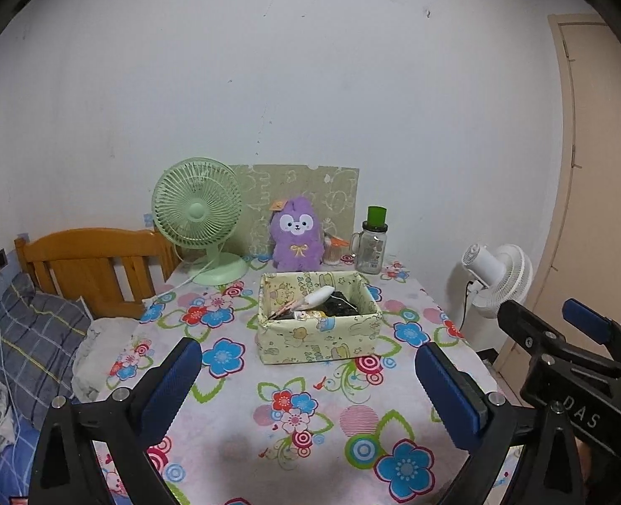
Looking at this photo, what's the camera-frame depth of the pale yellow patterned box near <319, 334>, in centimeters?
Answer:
The pale yellow patterned box near <319, 334> sits about 38.3 centimeters away.
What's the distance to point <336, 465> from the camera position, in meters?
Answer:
Looks like 0.243 meters.
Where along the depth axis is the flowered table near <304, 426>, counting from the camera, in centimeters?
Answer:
The camera is 30.1 centimeters from the flowered table near <304, 426>.
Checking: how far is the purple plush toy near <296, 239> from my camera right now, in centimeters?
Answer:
Somewhere near 69.0 centimeters.
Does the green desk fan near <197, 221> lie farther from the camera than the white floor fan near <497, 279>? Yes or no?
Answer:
no
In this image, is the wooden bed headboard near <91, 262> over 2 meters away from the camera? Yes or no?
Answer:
no
